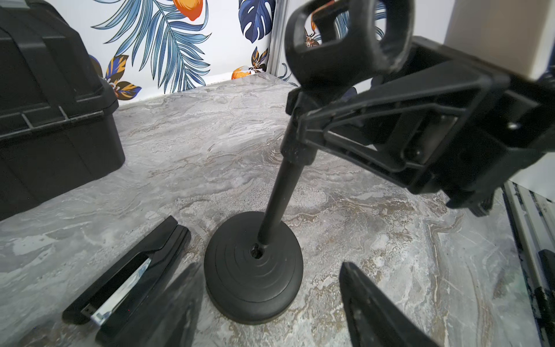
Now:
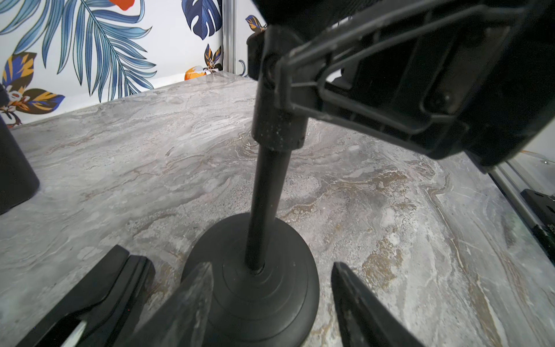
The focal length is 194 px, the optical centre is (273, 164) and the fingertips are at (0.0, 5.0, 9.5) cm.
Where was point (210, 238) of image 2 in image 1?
[230, 224]
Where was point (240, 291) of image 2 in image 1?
[243, 266]
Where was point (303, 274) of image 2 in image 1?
[291, 268]
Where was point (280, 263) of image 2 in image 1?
[276, 256]
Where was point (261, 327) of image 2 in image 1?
[252, 294]
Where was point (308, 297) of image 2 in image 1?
[290, 285]
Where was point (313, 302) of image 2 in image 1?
[294, 289]
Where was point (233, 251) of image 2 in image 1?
[244, 238]
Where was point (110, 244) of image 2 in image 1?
[165, 213]
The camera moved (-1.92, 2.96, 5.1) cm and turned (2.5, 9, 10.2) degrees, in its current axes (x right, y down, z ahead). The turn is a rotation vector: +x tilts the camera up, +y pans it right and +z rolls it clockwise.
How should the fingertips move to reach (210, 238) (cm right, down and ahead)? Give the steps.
In image 1: (230, 224)
Lens distortion: small
With the camera's turn undone = (230, 224) rotated by (-2.5, -9, -10.2) degrees = (209, 246)
Disparity in y = 246 - 238 = 8 px, too small to triangulate
Estimated depth: about 17.5 cm
Right of the camera: about -5.7 cm
Down from the camera: about 6.2 cm
Offset = (right, down, depth) - fingertips = (-5.7, 6.2, 17.5) - (0.0, 5.0, 9.5) = (-5.7, 1.2, 8.0) cm
Between the fingers? no
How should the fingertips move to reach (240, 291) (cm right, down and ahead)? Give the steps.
In image 1: (243, 266)
Lens distortion: small
With the camera's turn undone = (243, 266) rotated by (-2.5, -9, -10.2) degrees = (230, 287)
Disparity in x = 230 - 240 = -10 px
Pixels from centre = 230 - 273 = -43 px
Depth = (focal length * move right - pixels from centre * move ahead) / disparity = (194 * (-1.92) - (-43) * 5.1) / (-10) = (-372.48 - (-219.3)) / (-10) = -153.18 / (-10) = 15.3 cm
Right of the camera: about -2.6 cm
Down from the camera: about 9.4 cm
Offset = (right, down, depth) - fingertips = (-2.6, 9.4, 15.3) - (0.0, 5.0, 9.5) = (-2.6, 4.4, 5.8) cm
Between the fingers? no
